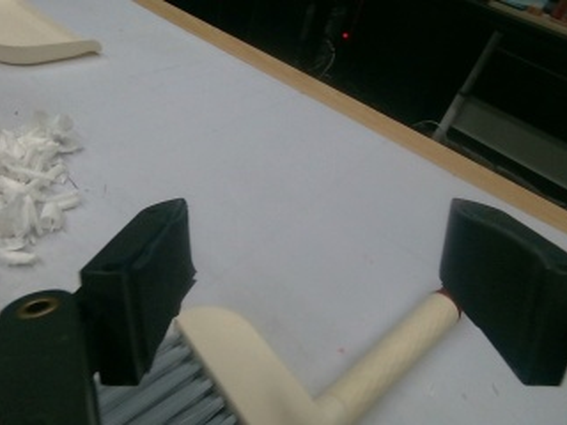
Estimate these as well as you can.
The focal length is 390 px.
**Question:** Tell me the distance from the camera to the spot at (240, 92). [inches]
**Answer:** About 16.8 inches.

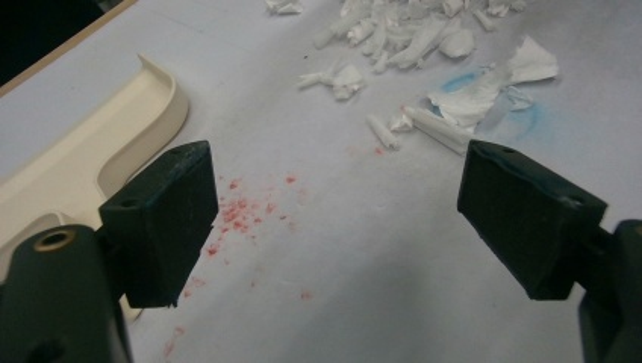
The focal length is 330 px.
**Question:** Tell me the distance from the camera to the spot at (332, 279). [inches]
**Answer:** About 5.2 inches.

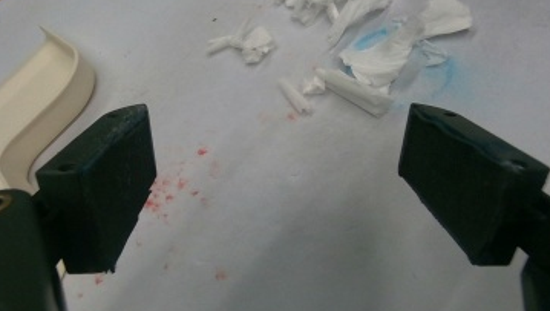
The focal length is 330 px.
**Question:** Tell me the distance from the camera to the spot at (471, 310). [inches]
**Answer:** About 4.1 inches.

